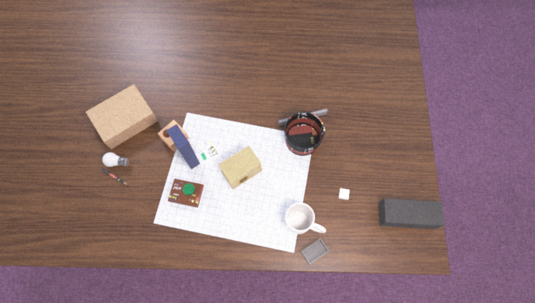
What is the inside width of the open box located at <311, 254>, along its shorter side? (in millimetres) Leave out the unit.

36

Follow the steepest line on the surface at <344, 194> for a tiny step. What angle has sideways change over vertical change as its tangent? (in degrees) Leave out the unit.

90

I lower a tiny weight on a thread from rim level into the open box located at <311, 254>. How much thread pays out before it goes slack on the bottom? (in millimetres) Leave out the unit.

11

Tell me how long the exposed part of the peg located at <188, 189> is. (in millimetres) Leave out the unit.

7

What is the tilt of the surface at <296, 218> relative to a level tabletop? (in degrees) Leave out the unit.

0

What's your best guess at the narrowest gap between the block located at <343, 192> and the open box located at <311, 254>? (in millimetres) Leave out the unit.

133

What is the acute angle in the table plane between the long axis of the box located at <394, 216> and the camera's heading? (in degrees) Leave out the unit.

87

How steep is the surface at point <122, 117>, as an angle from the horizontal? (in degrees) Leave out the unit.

0

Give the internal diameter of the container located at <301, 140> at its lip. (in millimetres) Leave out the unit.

113

